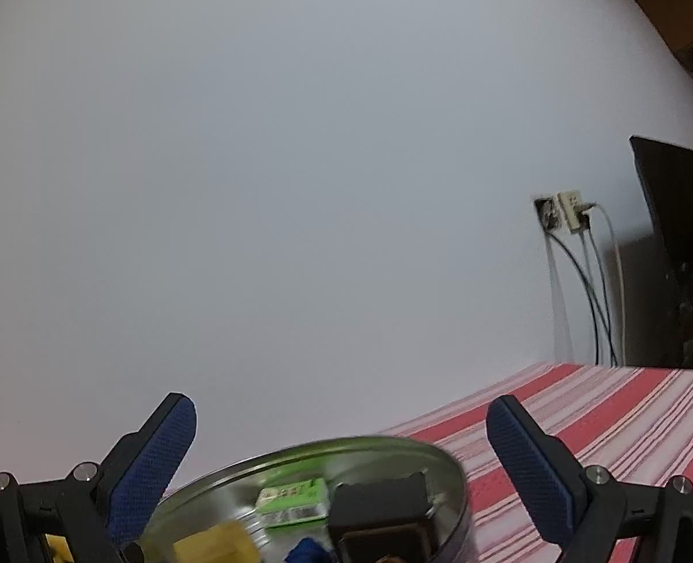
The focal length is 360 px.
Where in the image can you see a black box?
[385,537]

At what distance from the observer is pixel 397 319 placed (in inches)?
21.58

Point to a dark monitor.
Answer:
(688, 209)

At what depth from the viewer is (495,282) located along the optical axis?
2.009 ft

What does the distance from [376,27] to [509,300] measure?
60.5cm

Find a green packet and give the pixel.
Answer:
(293, 500)

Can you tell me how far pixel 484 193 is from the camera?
24.63 inches

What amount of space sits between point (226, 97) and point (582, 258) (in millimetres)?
804

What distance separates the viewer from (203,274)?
0.471 m

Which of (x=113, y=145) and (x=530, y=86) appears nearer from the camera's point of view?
(x=113, y=145)

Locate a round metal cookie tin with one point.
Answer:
(394, 448)

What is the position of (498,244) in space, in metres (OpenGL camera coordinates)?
(0.283, 0.069, -0.623)

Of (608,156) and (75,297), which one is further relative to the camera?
(608,156)

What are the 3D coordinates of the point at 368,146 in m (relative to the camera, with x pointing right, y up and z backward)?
(0.037, 0.224, -0.565)

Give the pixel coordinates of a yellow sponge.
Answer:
[215,549]

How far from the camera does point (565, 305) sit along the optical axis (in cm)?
67.0

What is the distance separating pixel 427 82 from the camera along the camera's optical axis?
0.618 metres

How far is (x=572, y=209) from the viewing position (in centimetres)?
70.9

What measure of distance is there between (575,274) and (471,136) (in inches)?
15.03

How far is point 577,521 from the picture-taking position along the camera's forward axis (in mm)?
51

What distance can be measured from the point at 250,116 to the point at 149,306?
1.078 ft
